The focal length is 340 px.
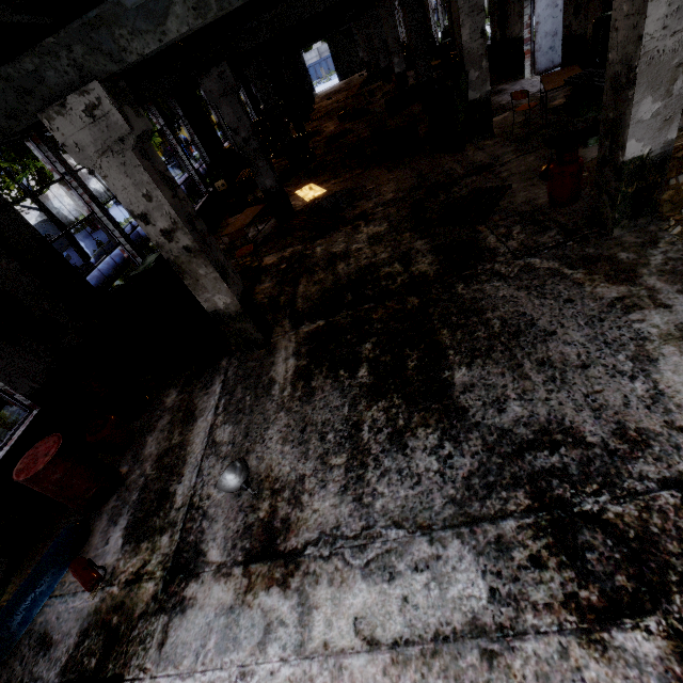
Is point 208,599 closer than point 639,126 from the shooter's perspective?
Yes

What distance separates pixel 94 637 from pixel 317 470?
2.73 metres

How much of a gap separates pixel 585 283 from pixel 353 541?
4202mm

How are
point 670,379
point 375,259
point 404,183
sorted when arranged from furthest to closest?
point 404,183
point 375,259
point 670,379

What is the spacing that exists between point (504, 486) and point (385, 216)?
262 inches

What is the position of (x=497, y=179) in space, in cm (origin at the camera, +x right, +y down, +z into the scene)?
(338, -349, 738)

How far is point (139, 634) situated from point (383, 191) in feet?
31.8

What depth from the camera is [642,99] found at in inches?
149

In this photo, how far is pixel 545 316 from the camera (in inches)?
168

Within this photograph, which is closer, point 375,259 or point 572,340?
point 572,340

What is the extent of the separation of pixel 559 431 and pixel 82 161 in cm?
594

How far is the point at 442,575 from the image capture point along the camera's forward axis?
278 cm

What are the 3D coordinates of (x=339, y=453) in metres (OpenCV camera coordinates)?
(-0.02, 1.29, 3.95)

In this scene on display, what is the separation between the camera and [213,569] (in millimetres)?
3504

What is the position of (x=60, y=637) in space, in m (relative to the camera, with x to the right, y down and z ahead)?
(-2.95, 3.10, 3.58)

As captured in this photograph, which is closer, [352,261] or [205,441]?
[205,441]

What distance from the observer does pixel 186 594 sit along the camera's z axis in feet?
11.2

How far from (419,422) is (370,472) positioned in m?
0.78

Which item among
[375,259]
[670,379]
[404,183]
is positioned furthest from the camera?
[404,183]

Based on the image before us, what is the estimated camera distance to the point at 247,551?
3.51 meters

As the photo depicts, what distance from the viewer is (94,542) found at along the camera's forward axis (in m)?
4.31

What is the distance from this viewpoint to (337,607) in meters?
2.88

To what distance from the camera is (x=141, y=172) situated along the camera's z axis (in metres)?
4.09
